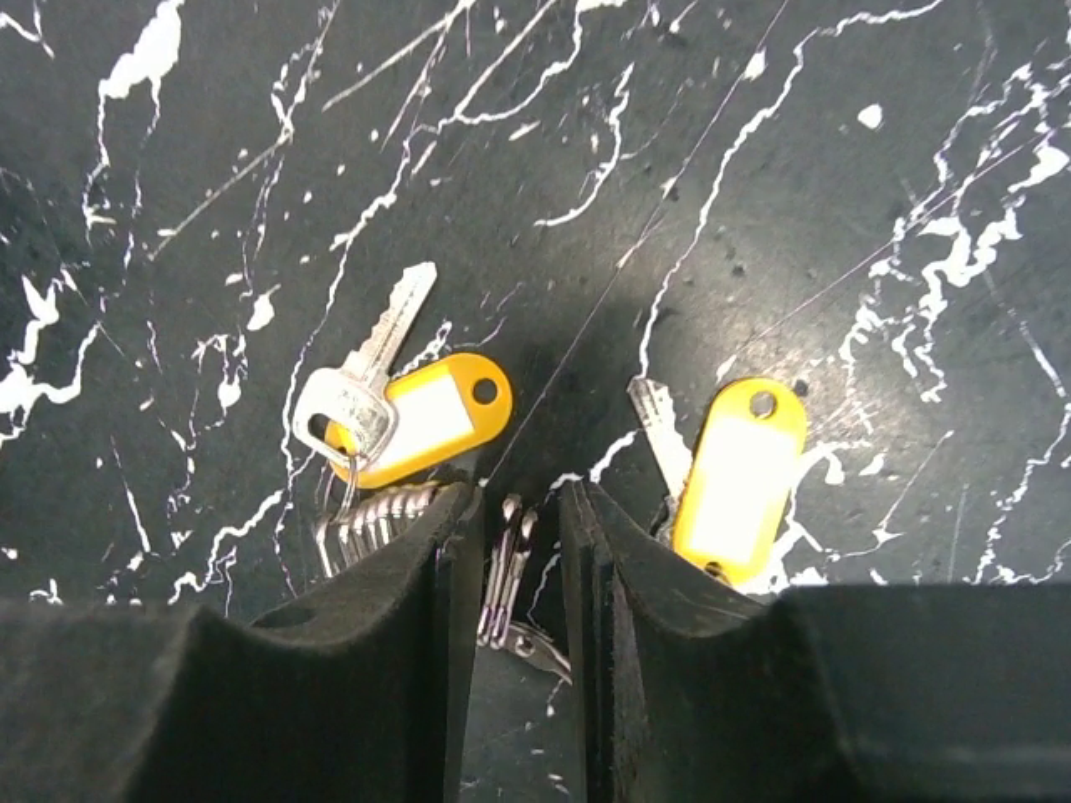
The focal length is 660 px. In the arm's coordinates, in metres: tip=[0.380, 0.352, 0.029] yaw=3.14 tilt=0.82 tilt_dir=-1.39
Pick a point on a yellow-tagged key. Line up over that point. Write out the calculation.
Yellow-tagged key: pixel (742, 477)
Spot straight below the gripper: (508, 474)
Gap right in the picture ≈ 0.054 m
Gap up in the picture ≈ 0.001 m
Picture right, in the arm's axes = (cos(yaw), sin(yaw)) = (cos(3.14), sin(3.14)) = (-1.000, 0.002)
Picture up, in the arm's axes = (-sin(yaw), cos(yaw)) = (-0.002, -1.000)
Move = gap right × picture right + gap up × picture up = 0.054 × (-1.000, 0.002) + 0.001 × (-0.002, -1.000) = (-0.054, -0.001) m
Target = tip + move = (0.380, 0.352) + (-0.054, -0.001) = (0.326, 0.351) m
Length of the move = √((-0.054)² + (-0.001)²) = 0.054 m
Lined up before the move (within 0.02 m)? 0.054 ≥ 0.02, so no
